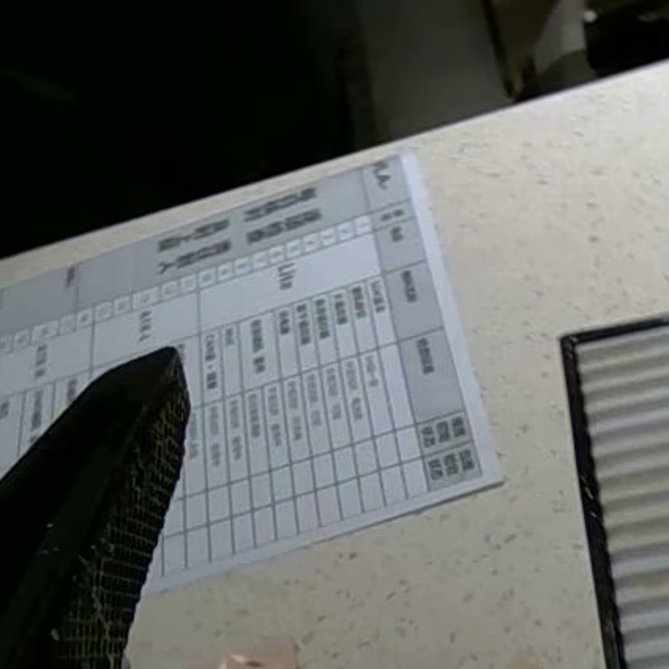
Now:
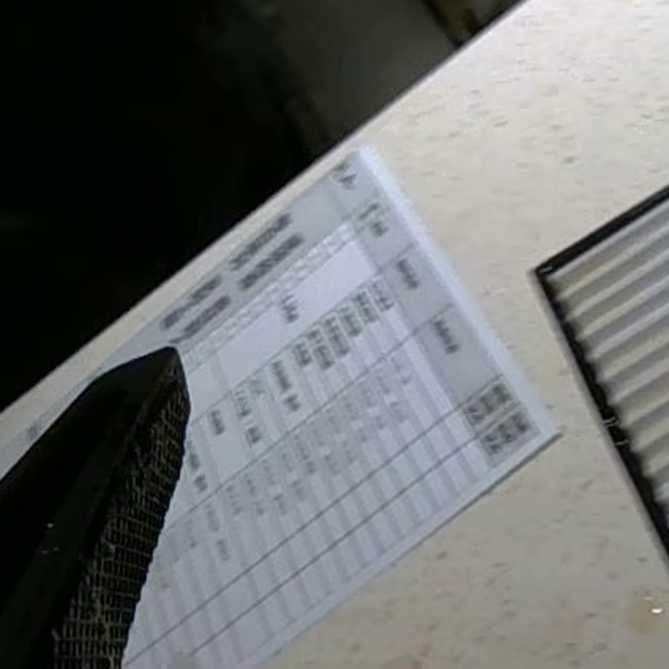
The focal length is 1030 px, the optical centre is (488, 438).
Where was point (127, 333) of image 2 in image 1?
[120, 240]
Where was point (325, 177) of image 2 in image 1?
[363, 168]
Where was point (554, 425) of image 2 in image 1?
[499, 472]
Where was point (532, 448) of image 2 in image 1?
[471, 487]
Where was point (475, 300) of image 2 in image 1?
[464, 333]
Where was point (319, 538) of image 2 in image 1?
[242, 499]
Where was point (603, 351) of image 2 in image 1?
[603, 429]
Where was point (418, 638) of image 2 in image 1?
[306, 624]
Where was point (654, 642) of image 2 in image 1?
out of view
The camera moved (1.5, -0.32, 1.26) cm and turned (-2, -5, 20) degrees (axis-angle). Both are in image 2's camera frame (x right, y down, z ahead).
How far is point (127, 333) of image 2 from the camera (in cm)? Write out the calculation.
In image 1: (120, 240)
Lens distortion: small
Without the rotation = (120, 240) rotated by (2, 5, -20) degrees = (165, 329)
Shift in x = 165 - 127 = 38 px
Pixels from centre = 165 - 488 = -323 px
Depth = (focal length × move right - pixels from centre × move ahead) / shift = (1030 × 1.5 - (-323) × 1.26) / 38 = (1545 - (-406.98)) / 38 = 1951.98 / 38 = 51.4 cm
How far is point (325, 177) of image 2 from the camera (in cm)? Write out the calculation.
In image 1: (363, 168)
Lens distortion: small
Without the rotation = (363, 168) rotated by (2, 5, -20) degrees = (360, 177)
Shift in x = 360 - 325 = 35 px
Pixels from centre = 360 - 488 = -128 px
Depth = (focal length × move right - pixels from centre × move ahead) / shift = (1030 × 1.5 - (-128) × 1.26) / 35 = (1545 - (-161.28)) / 35 = 1706.28 / 35 = 48.8 cm
